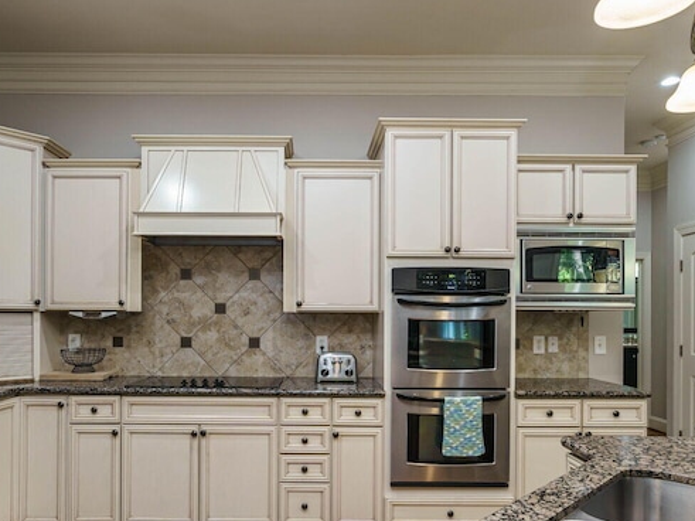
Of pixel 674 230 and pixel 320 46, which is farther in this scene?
pixel 674 230

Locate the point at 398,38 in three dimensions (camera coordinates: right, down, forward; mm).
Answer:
(318, -1405, 3323)

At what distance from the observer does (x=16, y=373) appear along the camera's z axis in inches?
117

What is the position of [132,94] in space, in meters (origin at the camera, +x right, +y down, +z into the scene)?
(-1.51, -1.16, 3.55)

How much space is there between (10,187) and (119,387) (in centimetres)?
135

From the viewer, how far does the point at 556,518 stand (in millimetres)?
1110

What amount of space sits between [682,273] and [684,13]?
2.48 m

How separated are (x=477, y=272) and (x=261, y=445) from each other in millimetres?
1587

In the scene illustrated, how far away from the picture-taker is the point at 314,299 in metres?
3.20

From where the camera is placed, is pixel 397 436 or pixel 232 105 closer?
pixel 397 436

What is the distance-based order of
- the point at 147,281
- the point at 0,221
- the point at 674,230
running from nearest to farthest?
the point at 0,221, the point at 147,281, the point at 674,230

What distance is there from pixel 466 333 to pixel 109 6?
2753 millimetres

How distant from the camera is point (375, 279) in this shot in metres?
3.19

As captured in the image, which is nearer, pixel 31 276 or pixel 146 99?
pixel 31 276

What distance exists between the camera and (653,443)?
5.66ft

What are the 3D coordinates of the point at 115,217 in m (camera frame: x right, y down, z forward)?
(-1.46, -0.27, 3.16)

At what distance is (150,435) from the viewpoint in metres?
2.87

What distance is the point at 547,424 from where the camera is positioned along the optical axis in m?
3.04

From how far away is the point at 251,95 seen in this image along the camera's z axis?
3.60 meters

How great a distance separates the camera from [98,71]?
3499 millimetres

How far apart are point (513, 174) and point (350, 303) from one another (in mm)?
1224

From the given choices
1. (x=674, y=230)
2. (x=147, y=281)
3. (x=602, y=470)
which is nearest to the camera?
(x=602, y=470)

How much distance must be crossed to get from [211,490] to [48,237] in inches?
71.8
